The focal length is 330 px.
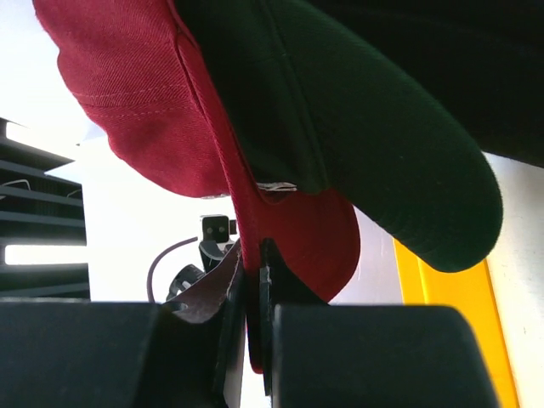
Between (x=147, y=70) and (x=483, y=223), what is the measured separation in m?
0.15

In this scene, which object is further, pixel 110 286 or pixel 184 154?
pixel 110 286

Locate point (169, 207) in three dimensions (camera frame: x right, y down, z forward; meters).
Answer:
(-0.289, -0.004, 0.938)

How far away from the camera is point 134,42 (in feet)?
0.39

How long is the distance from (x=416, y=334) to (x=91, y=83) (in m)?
0.15

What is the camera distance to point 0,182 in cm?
180.1

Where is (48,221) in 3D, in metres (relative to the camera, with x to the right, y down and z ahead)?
(-1.370, 0.075, 2.012)

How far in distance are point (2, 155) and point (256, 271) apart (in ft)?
7.50

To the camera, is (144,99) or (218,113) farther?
(144,99)

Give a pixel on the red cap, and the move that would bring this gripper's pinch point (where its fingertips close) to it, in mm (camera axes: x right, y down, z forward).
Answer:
(128, 111), offset (-54, -58, -10)

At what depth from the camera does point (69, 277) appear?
82.67 inches

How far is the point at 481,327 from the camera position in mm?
302

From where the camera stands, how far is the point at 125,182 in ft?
3.25

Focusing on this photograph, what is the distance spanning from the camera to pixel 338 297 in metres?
0.79

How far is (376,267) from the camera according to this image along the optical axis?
77.0 cm

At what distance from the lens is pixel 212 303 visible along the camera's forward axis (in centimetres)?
7.8

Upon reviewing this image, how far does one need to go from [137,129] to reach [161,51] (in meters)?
0.04

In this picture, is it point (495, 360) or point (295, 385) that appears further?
point (495, 360)
